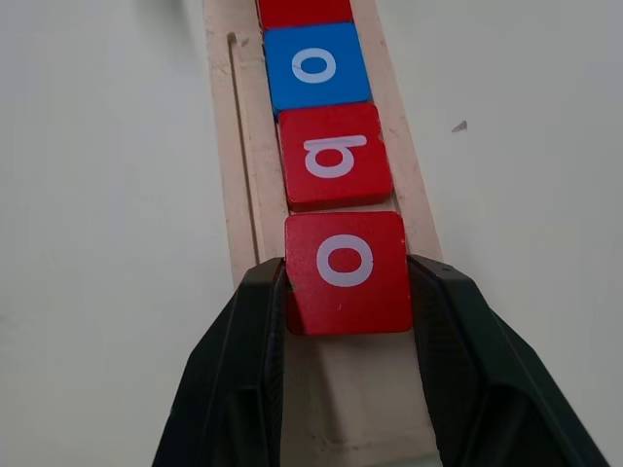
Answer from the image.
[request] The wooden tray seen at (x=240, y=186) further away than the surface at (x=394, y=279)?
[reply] Yes.
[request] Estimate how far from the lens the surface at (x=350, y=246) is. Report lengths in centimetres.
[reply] 9.4 centimetres.
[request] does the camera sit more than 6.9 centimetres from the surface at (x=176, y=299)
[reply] Yes.
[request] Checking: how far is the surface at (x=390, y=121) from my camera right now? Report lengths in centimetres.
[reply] 11.7 centimetres.
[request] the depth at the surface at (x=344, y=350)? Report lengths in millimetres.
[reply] 95 millimetres.
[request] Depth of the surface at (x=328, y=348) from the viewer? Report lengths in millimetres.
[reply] 95 millimetres.
